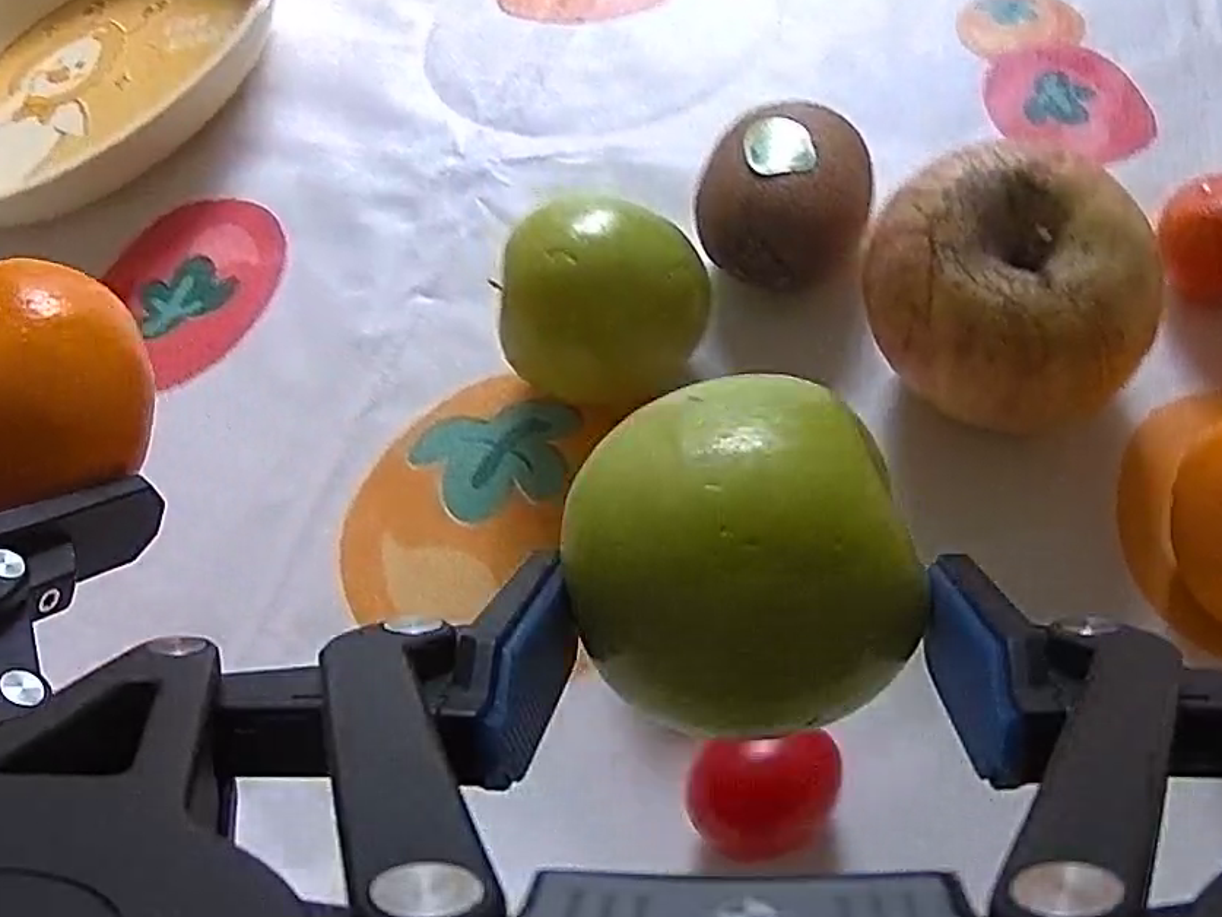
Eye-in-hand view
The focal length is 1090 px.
Which of the two, the green apple @ (746, 590) or the brown apple @ (1015, 286), is wider in reality?
A: the green apple B: the brown apple

B

Considering the location of the green apple @ (746, 590), what displacement along the camera's left/right, up/down and forward/back would the brown apple @ (1015, 286) need to reach it?
A: 2.4 in to the left, 1.5 in down, 4.7 in back B: 2.4 in to the right, 1.5 in up, 4.7 in back C: 2.4 in to the left, 1.5 in up, 4.7 in back D: 2.4 in to the right, 1.5 in down, 4.7 in back

A

